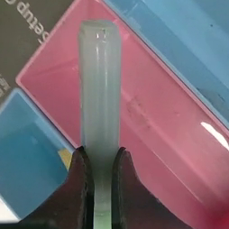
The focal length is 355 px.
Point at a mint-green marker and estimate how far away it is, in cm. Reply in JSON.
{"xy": [101, 80], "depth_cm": 11.3}
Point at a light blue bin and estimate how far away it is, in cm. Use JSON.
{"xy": [17, 158], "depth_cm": 27.1}
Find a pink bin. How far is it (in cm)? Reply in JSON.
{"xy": [176, 152], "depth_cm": 26.2}
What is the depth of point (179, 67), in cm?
18.7
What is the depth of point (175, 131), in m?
0.26
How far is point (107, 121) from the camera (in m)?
0.12
